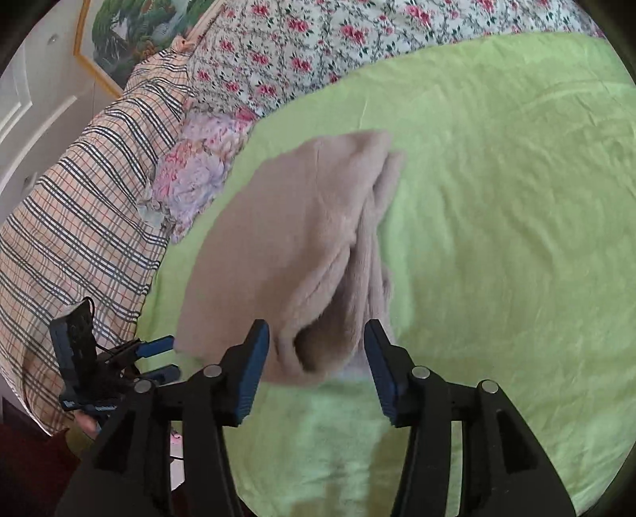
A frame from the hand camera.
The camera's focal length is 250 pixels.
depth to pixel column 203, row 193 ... 0.604 metres
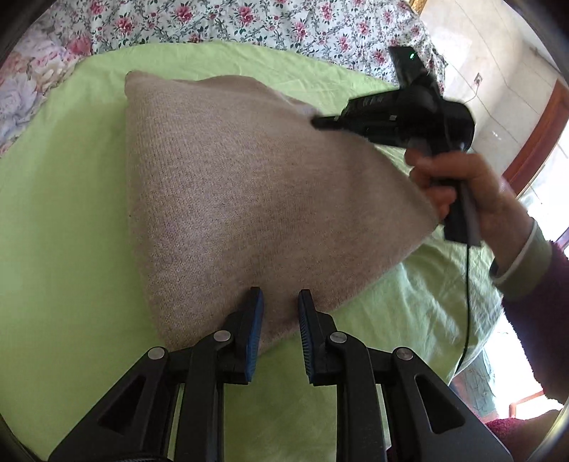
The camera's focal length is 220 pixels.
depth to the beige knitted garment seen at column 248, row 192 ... 0.133 metres
